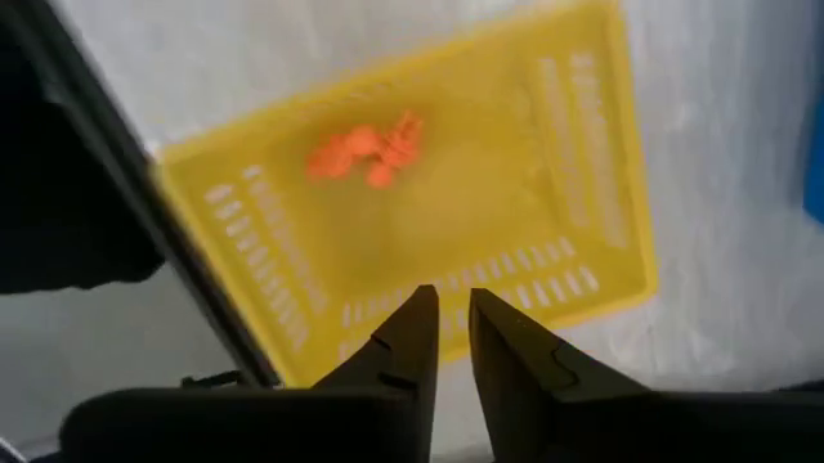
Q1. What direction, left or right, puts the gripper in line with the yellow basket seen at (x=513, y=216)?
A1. Right.

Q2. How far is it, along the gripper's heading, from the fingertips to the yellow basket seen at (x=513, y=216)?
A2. 84 millimetres.

